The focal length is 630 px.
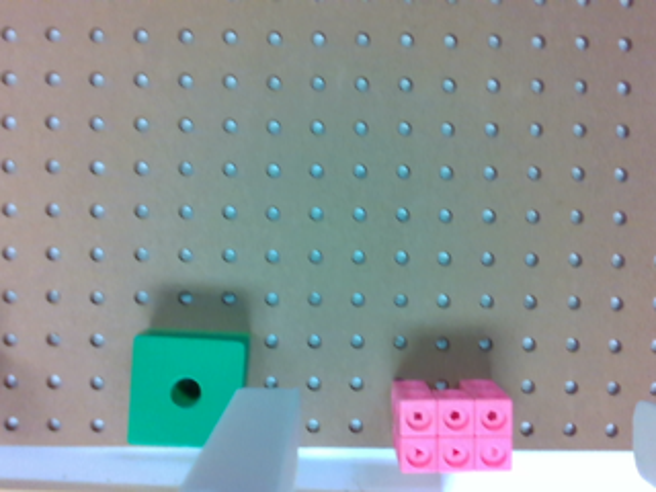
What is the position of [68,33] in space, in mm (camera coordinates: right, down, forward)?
(-148, -120, 361)

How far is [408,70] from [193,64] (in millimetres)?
124

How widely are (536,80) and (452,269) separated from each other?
0.389ft

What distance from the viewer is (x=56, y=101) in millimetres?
363

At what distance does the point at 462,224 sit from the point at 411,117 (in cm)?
6.9

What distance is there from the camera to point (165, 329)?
36.9cm

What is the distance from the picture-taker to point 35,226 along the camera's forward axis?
14.39 inches

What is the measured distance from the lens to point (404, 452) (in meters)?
0.334

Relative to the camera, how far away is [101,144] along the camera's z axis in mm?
364

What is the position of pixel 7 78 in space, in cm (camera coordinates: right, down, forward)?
(-18.4, -9.5, 36.2)

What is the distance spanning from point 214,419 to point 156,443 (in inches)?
1.34

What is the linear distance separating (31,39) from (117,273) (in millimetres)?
141

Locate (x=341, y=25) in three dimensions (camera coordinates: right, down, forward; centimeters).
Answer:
(0.7, -12.6, 36.2)

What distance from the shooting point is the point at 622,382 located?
374 millimetres

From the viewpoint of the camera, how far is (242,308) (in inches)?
14.51

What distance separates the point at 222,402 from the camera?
34.1 centimetres

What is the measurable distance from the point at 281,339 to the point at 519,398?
14.4cm

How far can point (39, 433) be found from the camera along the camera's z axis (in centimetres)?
37.1
